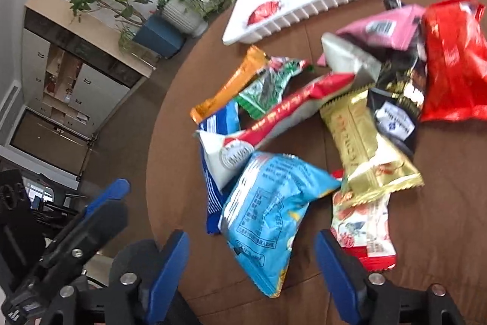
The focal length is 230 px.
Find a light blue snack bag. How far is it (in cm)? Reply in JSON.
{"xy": [265, 207], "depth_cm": 12.8}
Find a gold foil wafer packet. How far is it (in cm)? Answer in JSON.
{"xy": [365, 181], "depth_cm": 10.3}
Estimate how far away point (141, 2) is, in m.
1.643
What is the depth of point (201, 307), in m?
0.173
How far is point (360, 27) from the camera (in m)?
0.133
